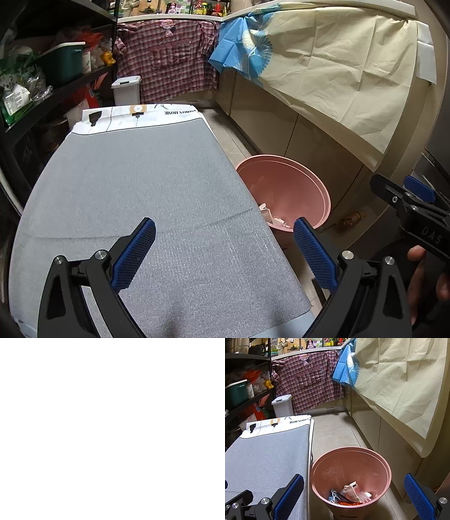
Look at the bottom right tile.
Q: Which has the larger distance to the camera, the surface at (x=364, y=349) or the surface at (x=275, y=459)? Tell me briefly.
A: It's the surface at (x=364, y=349).
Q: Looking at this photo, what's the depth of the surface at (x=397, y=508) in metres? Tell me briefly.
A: I'd estimate 0.441 meters.
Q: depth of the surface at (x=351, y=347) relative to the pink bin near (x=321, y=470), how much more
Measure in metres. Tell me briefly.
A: I'd say 0.355 meters.
